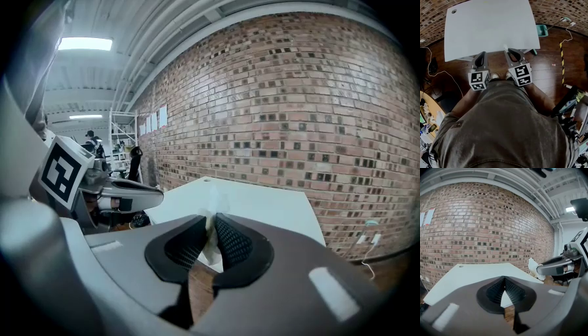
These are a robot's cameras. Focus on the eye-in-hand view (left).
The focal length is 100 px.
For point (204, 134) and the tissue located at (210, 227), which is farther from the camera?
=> point (204, 134)
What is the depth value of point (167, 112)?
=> about 45.6 in
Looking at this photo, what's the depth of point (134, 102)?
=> about 79.9 in
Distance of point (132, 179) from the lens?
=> about 48.2 in
